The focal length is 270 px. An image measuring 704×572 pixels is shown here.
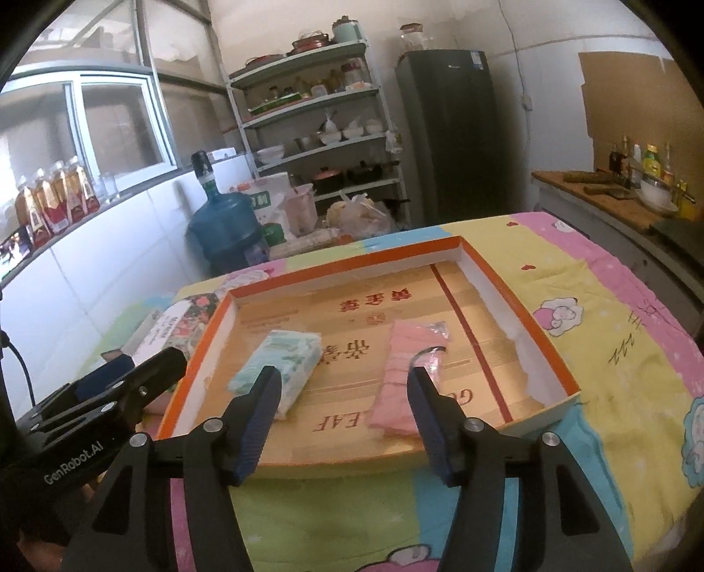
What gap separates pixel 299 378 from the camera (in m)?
0.201

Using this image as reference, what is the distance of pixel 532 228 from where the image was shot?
0.337 m

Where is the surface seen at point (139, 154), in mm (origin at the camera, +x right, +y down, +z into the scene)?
(-840, -594, 737)

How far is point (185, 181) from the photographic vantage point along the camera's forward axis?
91.0cm

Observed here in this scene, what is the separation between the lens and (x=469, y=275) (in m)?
0.273

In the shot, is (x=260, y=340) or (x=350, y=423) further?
(x=260, y=340)

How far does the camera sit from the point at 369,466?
0.129 meters

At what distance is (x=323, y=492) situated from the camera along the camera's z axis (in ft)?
0.453

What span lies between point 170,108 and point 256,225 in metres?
1.036

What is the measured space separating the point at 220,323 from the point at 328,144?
1.722m

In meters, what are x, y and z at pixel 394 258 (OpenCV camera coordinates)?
(0.055, -0.049, 0.306)

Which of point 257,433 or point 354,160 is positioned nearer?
point 257,433

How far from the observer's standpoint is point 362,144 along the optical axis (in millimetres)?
1797

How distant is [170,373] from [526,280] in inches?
12.63

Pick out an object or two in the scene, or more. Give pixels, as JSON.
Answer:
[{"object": "blue water jug", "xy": [227, 233]}]

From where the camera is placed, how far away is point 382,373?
205 millimetres

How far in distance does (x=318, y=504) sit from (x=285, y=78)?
7.678ft

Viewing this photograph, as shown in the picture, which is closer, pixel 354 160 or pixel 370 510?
pixel 370 510
